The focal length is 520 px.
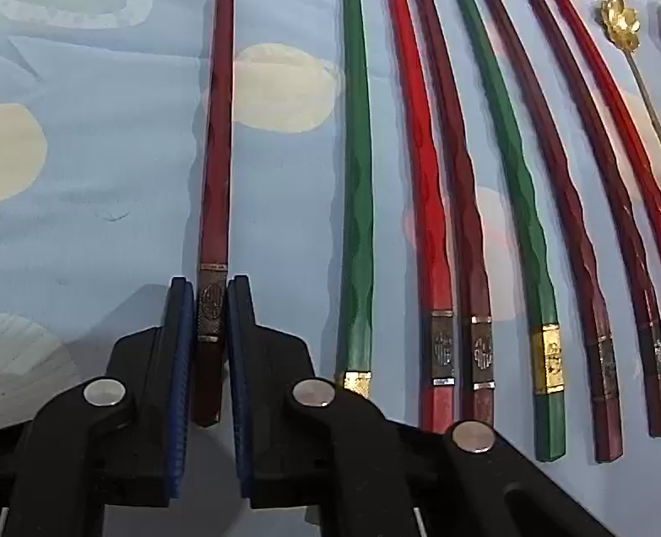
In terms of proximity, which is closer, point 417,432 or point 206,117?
point 417,432

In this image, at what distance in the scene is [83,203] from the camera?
0.415 feet

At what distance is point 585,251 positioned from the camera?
0.16 m

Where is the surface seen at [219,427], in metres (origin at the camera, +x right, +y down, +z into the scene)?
(-0.025, 0.040, 0.122)

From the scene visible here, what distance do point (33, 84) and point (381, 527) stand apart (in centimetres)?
14.9

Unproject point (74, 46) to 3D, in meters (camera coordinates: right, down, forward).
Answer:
(-0.079, -0.069, 0.138)

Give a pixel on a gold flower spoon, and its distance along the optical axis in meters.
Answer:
(651, 108), 0.193 meters

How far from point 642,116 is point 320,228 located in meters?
0.16

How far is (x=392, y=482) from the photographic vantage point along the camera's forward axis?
0.07 metres

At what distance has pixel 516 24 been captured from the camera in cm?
18.4

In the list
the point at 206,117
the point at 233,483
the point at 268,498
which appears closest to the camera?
the point at 268,498

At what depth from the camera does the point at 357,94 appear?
0.510 ft

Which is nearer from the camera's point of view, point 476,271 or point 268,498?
point 268,498

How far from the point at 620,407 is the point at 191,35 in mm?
184

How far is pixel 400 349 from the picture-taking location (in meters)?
0.14

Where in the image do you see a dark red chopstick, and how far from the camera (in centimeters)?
(221, 81), 14.5 centimeters

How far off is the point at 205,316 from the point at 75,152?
0.195 feet

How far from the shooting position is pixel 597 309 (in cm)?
15.2

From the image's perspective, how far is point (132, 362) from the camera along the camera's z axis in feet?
0.28
